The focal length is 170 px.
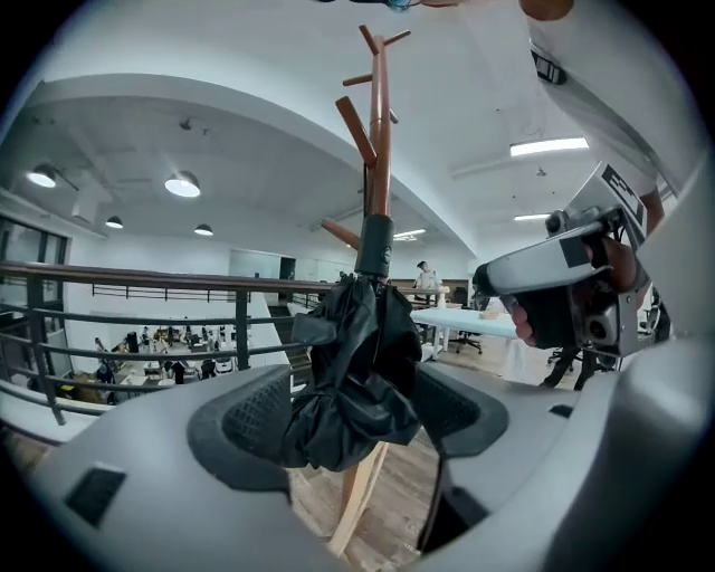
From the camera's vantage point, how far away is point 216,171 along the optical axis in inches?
101.84

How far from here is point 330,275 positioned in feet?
21.326

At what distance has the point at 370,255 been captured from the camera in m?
0.164

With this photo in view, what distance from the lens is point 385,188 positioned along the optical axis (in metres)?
0.195

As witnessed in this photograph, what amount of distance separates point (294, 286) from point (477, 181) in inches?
187.07

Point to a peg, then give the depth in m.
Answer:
[355,132], 0.170 m

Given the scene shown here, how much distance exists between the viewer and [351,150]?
1.331m

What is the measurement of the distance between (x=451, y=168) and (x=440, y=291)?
2.918 meters

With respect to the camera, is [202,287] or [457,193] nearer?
[202,287]

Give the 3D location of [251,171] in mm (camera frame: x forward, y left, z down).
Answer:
(2889, 2297, -2470)

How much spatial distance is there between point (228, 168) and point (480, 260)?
771.6 centimetres

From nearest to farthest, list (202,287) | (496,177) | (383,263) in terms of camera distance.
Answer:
(383,263)
(202,287)
(496,177)

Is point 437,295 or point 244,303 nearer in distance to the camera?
point 244,303

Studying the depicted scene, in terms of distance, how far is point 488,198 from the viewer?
3.759 m

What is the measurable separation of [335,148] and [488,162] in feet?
11.454

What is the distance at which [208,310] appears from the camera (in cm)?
382.7

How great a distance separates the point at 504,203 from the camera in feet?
12.511

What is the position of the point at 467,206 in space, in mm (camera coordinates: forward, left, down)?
(4288, -3300, -2388)

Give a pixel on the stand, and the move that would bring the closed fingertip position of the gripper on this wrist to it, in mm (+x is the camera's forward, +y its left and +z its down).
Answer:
(380, 134), offset (95, -26, -282)
